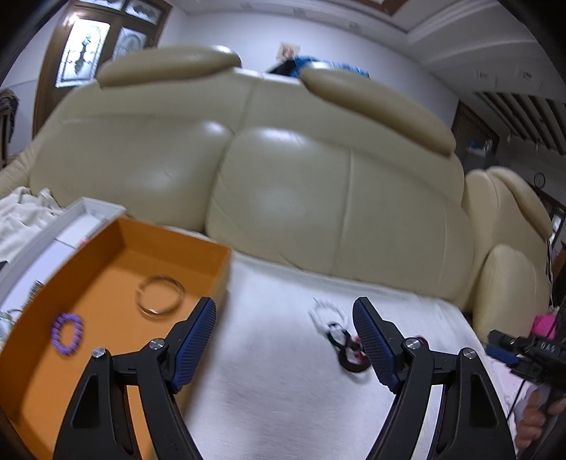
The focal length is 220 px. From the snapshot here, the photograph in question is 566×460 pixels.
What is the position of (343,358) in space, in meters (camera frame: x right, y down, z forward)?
(0.074, 0.142, 0.233)

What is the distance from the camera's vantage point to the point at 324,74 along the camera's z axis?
1.384 feet

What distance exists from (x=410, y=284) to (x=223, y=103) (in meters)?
0.604

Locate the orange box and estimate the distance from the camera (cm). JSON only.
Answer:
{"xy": [112, 318], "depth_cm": 18.4}

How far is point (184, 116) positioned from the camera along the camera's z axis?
428 millimetres

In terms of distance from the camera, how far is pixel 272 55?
266.2 cm

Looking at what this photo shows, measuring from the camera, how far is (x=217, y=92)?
0.441 meters

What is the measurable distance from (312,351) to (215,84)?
620 millimetres

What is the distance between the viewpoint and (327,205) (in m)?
0.366

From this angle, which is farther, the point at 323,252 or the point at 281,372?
the point at 323,252

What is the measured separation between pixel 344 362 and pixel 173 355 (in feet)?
0.737

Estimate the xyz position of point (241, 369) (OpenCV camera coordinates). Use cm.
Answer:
(-4.3, 13.2, 19.6)

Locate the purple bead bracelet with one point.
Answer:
[67, 334]

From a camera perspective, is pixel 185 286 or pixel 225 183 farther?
pixel 225 183

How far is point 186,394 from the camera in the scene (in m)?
0.155

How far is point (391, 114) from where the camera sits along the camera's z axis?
0.435 metres

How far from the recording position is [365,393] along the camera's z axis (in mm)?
195

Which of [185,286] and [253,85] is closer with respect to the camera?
[185,286]

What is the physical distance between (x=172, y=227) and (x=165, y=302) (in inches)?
7.45
